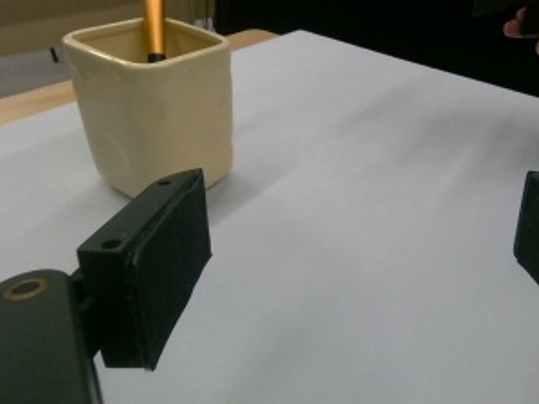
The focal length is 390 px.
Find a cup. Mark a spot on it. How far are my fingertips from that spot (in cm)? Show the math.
Where the fingertips would meet: pixel (357, 194), depth ≈ 11.2 cm
Cup: pixel (152, 103), depth ≈ 23.1 cm
Ahead = object depth - fingertip depth = 23.1 - 11.2 = 11.9 cm
Right of the fingertips ≈ -11.1 cm
Down from the fingertips ≈ -5.2 cm
Distance = √(ahead² + right² + down²) = √(11.9² + (-11.1)² + (-5.2)²) = 17.1 cm
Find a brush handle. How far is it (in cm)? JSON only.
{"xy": [155, 26], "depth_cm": 28.0}
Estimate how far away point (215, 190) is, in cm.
31.6
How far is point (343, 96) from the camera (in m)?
0.485
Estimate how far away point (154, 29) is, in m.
0.280
